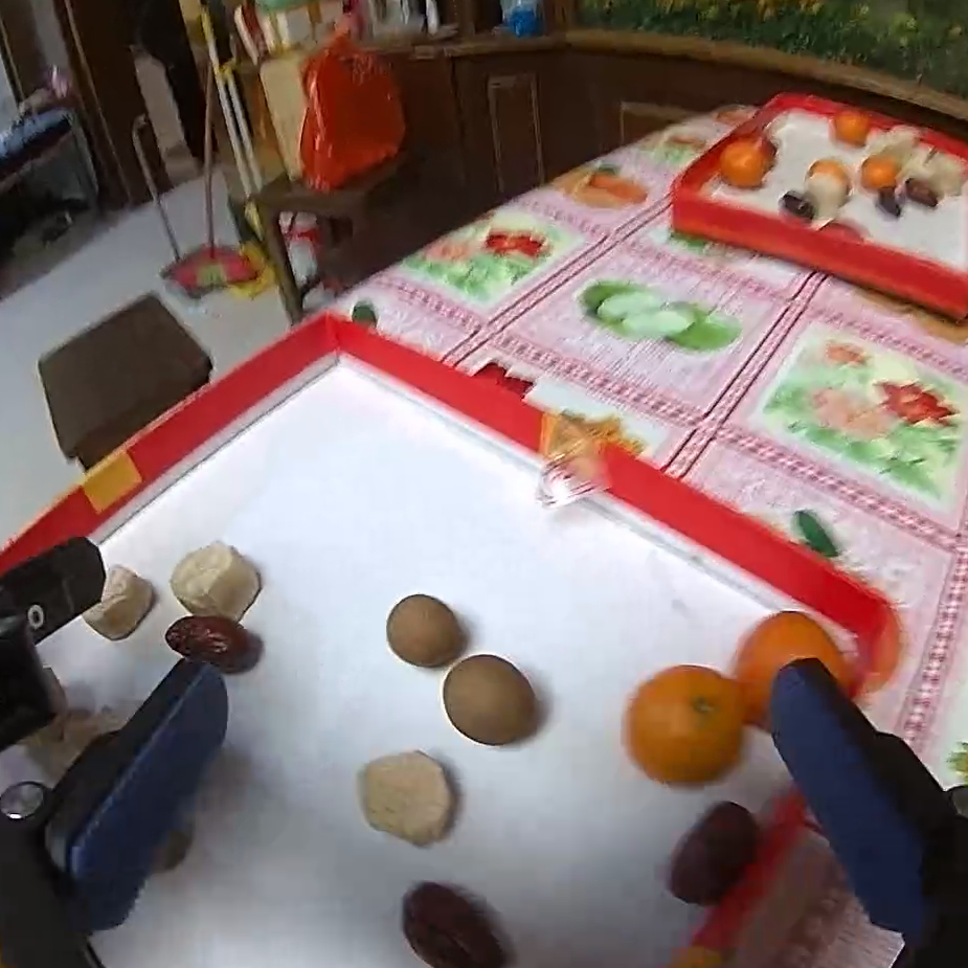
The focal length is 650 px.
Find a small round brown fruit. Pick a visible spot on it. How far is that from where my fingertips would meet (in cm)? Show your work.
Where the fingertips would meet: pixel (500, 660), depth ≈ 12.9 cm
Small round brown fruit: pixel (425, 634), depth ≈ 17.1 cm
Ahead = object depth - fingertip depth = 17.1 - 12.9 = 4.2 cm
Right of the fingertips ≈ -2.0 cm
Down from the fingertips ≈ 0.5 cm
Straight-line distance = sqrt(ahead^2 + right^2 + down^2) = sqrt(4.2^2 + (-2.0)^2 + 0.5^2) = 4.7 cm
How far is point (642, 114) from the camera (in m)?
1.10
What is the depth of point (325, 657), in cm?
18.3
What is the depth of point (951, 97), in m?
0.73
